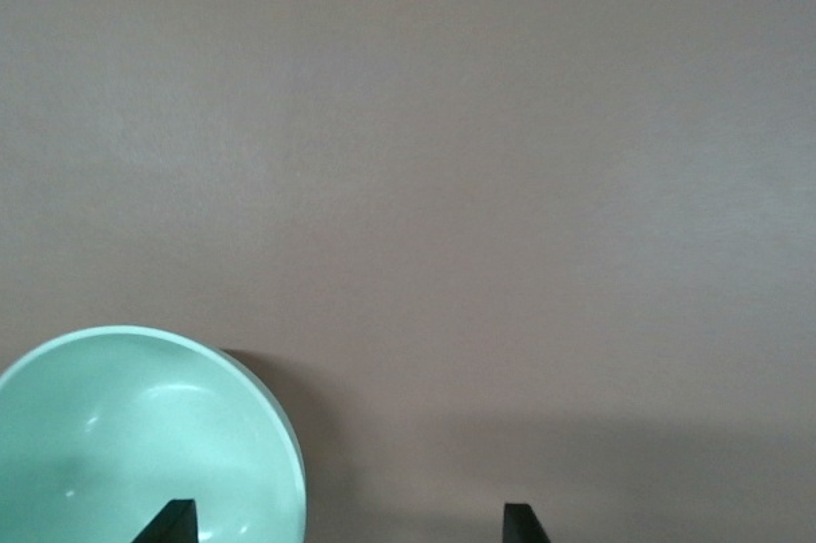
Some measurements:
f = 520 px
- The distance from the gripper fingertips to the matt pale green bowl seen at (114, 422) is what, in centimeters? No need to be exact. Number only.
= 14
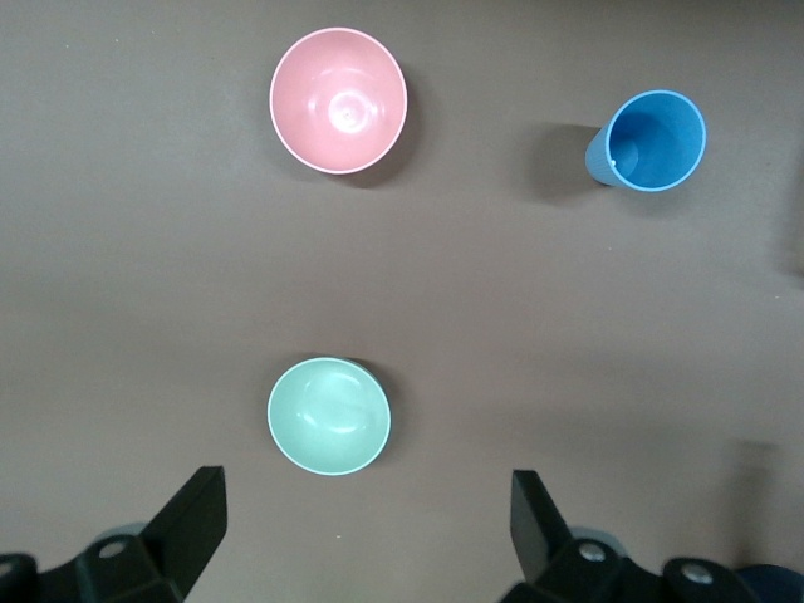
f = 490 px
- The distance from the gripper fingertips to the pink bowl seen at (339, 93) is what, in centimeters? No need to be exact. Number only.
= 45
